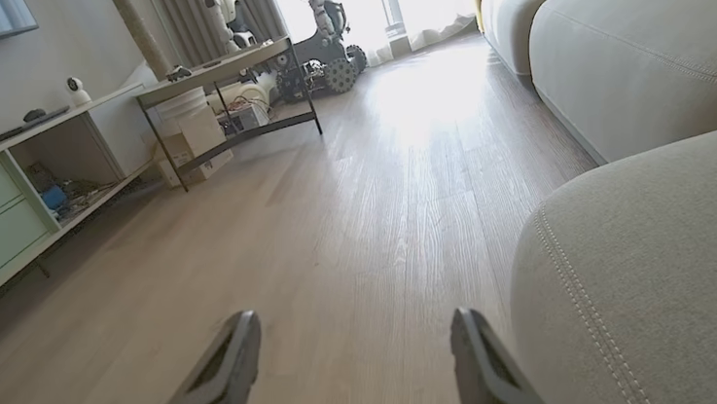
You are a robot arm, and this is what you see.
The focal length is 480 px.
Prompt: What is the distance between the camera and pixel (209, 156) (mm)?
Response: 2476 millimeters

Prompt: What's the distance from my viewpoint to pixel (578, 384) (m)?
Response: 0.301 meters

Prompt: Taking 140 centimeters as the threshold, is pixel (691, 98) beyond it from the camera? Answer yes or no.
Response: no

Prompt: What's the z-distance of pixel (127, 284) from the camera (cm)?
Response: 159.8 centimeters

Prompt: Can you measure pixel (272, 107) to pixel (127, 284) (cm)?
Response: 234.2 centimeters

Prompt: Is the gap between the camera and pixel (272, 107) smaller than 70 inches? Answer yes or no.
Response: no

